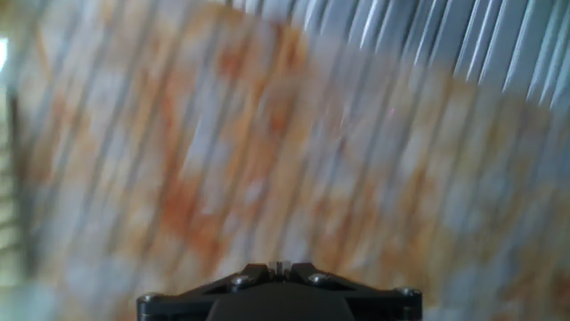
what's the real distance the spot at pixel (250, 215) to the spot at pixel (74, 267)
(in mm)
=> It's about 219 mm.
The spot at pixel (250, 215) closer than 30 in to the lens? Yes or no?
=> Yes
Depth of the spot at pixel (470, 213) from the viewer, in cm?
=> I'd estimate 55.6 cm.
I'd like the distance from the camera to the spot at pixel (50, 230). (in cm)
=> Somewhere near 48.1 cm.
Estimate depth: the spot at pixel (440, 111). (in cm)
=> The spot at pixel (440, 111) sits about 54.6 cm away.
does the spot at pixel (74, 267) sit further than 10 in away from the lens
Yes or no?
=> Yes
